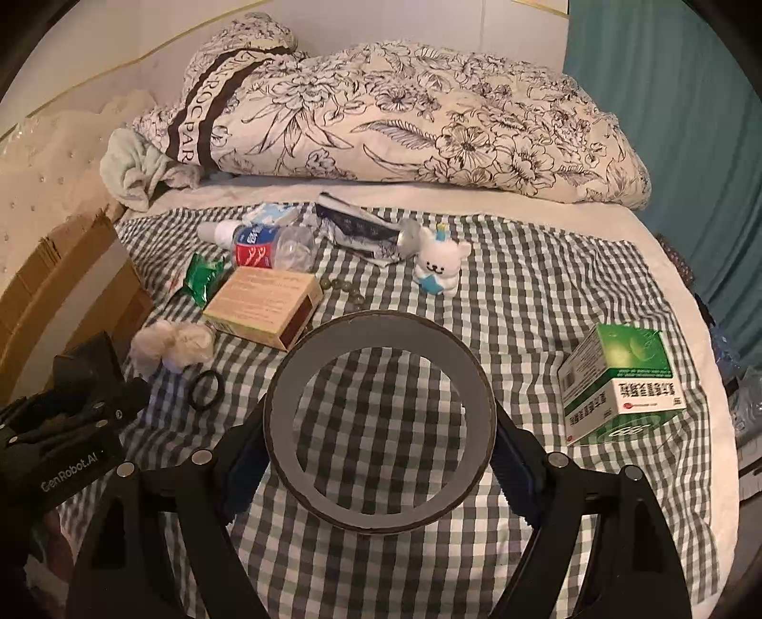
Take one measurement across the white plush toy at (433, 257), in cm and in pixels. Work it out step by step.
Real span ≈ 4.5 cm
Edge pixels: (418, 252), (461, 267)
Apparent span = √((461 − 418)² + (267 − 252)²) = 46 px
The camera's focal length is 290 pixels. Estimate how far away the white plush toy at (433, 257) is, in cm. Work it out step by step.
Distance from the camera = focal length × real span / apparent span = 290 × 4.5 / 46 = 28.4 cm
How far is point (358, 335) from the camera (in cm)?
10.8
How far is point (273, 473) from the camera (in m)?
0.19
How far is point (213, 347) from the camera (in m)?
0.25
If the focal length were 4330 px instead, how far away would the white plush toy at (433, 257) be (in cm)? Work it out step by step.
Distance from the camera = focal length × real span / apparent span = 4330 × 4.5 / 46 = 423.6 cm
